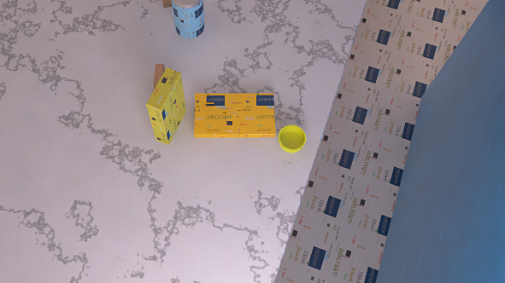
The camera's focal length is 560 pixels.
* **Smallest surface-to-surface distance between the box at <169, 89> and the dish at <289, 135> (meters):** 0.20
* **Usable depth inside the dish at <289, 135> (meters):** 0.02
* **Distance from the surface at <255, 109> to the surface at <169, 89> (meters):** 0.22
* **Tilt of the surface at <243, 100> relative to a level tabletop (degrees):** 0
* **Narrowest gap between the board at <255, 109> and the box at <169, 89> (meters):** 0.02
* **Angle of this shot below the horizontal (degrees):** 67
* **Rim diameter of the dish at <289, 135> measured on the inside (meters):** 0.05
